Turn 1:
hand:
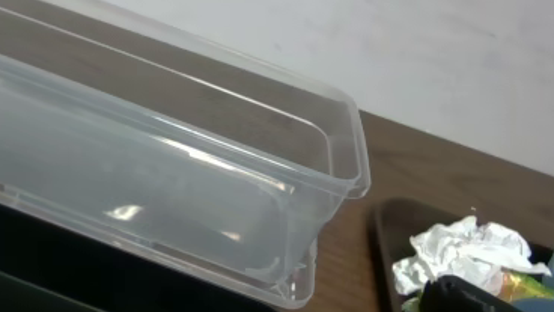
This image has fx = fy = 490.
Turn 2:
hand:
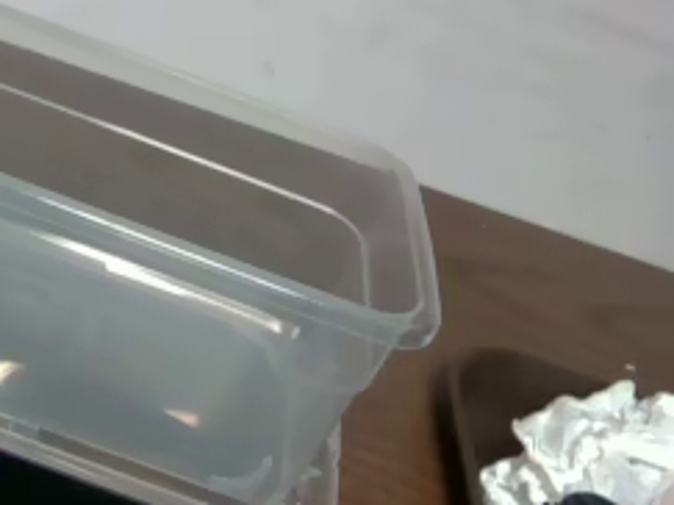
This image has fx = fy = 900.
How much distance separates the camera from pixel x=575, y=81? It's about 24.5 in away.
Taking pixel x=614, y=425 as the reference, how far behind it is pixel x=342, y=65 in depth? Roughly 7.0 in.
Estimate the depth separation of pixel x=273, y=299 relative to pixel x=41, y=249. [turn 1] About 2.9 in.
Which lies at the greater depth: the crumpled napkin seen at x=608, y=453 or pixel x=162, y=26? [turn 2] pixel x=162, y=26
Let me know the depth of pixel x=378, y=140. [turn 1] Close to 23.3 in.
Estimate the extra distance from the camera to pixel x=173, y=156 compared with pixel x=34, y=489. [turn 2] Depth difference is 5.6 in.
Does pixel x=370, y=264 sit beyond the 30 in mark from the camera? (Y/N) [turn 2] N.
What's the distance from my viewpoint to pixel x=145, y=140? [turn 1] 11.3 in from the camera.
